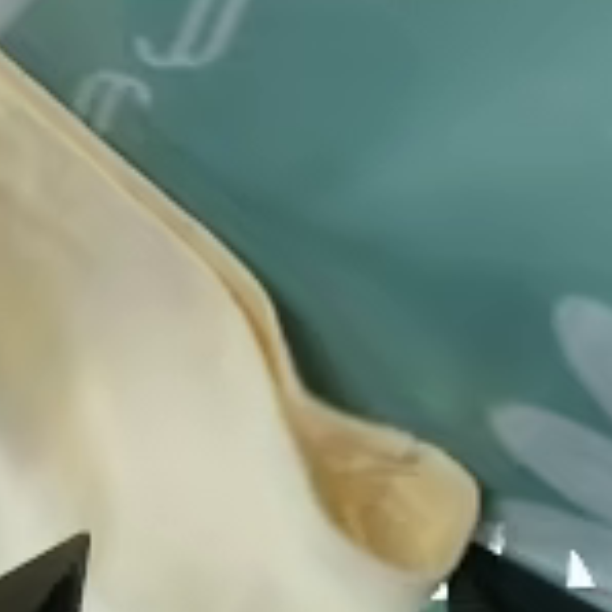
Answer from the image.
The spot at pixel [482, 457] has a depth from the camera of 7.0 inches.
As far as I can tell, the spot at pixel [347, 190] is 6.5 inches from the camera.
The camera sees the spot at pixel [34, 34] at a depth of 7.1 inches.
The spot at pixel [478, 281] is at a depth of 6.3 inches.
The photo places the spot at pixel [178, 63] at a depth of 6.6 inches.
